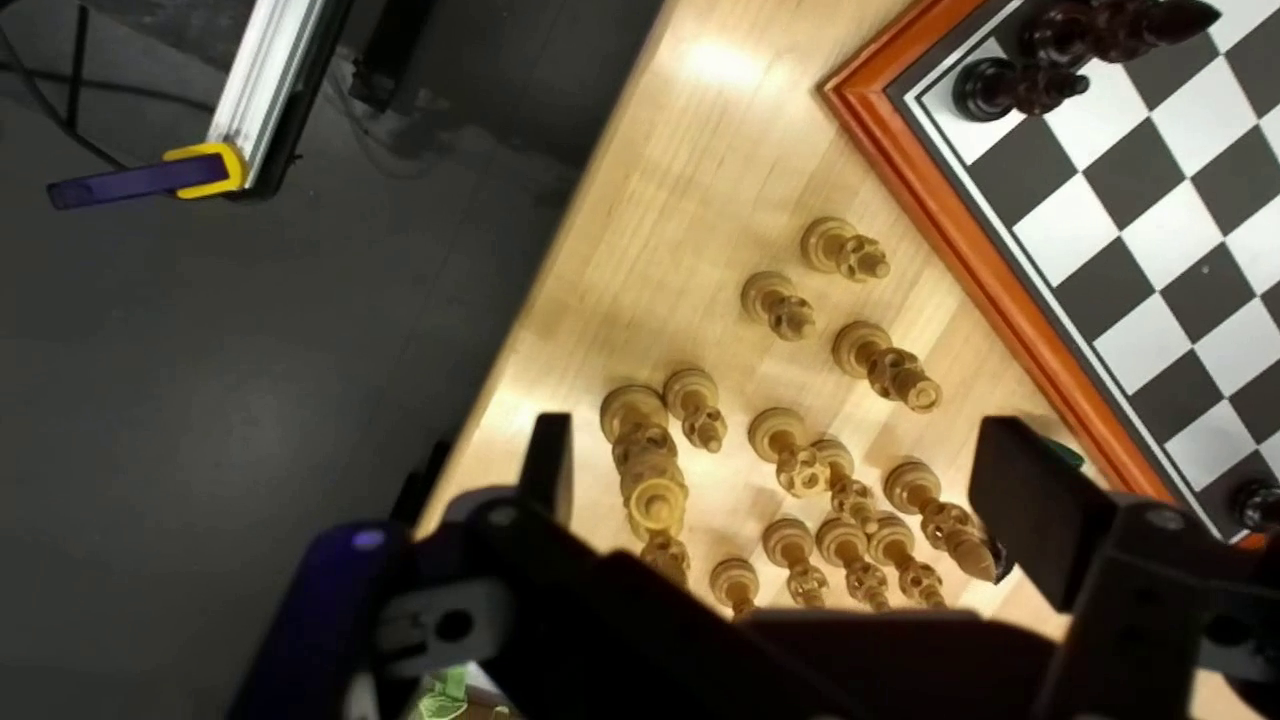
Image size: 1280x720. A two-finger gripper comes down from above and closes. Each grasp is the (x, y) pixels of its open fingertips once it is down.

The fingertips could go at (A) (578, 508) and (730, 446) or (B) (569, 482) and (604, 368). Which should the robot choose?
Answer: A

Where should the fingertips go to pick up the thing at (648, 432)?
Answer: [[596, 480], [705, 463]]

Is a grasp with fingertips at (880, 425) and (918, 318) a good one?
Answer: Yes

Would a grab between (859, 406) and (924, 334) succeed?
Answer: Yes

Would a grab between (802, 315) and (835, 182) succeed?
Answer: No

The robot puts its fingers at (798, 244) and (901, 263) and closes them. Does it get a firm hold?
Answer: Yes

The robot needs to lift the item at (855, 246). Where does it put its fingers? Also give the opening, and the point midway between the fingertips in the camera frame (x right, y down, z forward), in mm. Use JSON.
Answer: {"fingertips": [[820, 206], [880, 304]], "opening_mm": 56, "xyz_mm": [97, -48, 336]}

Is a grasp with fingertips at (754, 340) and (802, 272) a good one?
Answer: Yes

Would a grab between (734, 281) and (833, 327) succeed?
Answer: Yes

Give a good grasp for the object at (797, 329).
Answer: [[727, 310], [838, 311]]

